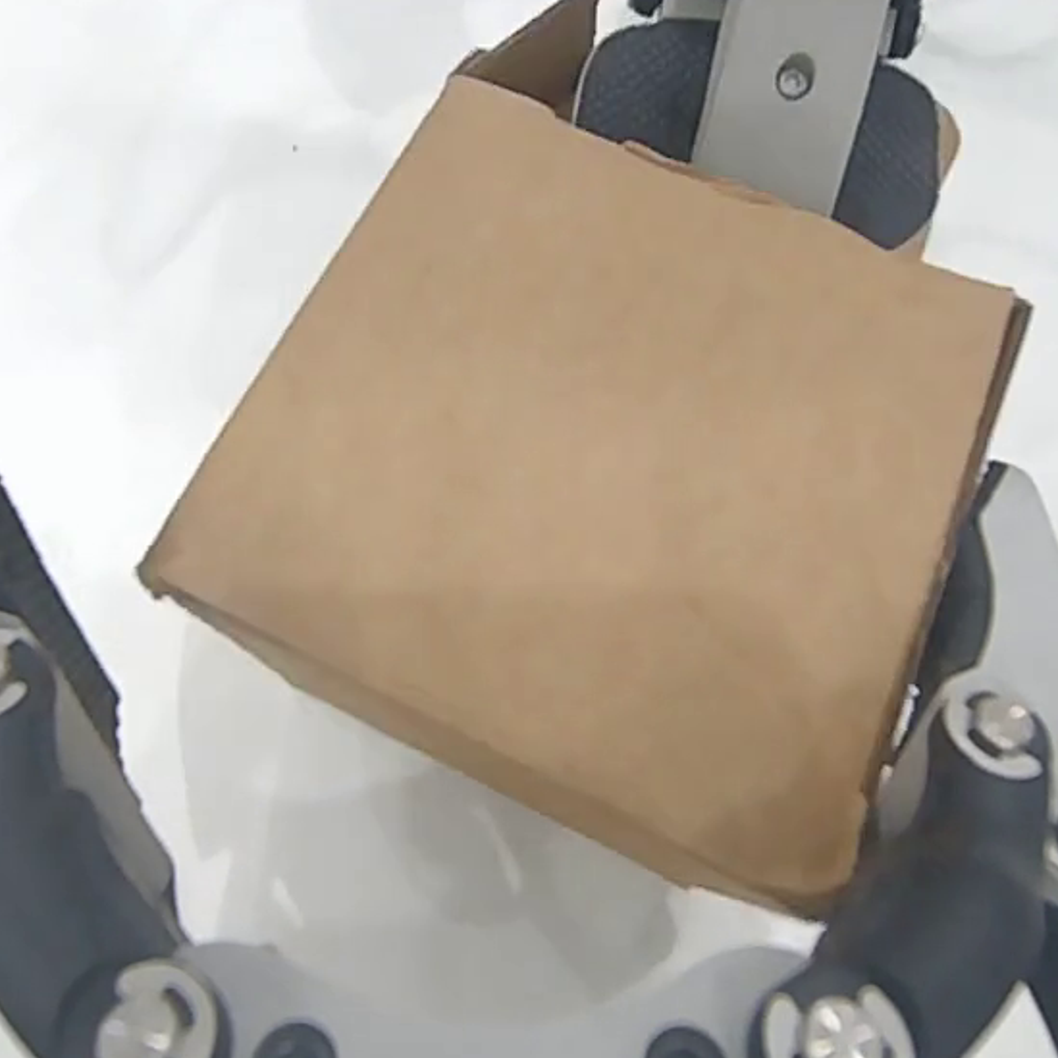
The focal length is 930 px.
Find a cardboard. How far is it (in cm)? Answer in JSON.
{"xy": [594, 480], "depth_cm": 10.3}
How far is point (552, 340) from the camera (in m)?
0.11
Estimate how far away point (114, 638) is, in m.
0.18
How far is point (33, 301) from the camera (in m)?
0.21
